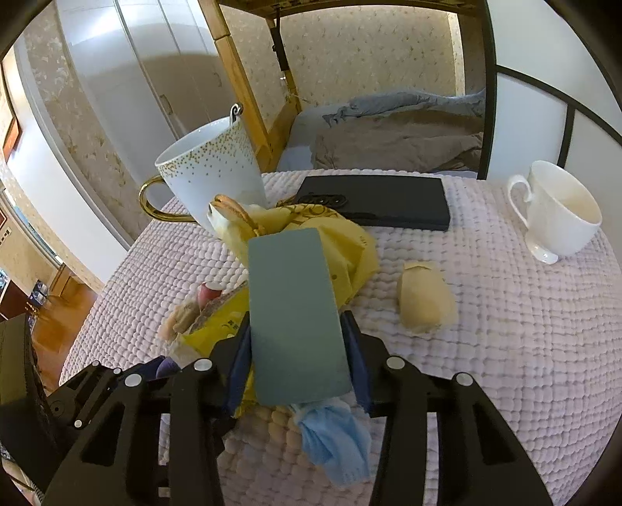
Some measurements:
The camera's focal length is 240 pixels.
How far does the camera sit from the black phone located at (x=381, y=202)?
21.2 cm
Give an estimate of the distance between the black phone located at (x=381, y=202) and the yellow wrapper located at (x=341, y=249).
9.4 cm
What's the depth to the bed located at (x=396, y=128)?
105.6 cm
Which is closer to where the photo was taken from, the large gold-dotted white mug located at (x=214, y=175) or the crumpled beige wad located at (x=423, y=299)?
the crumpled beige wad
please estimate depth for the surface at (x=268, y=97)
188.8 cm
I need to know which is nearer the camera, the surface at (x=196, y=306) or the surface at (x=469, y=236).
the surface at (x=196, y=306)
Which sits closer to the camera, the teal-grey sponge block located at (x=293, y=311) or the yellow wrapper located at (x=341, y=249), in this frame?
the teal-grey sponge block
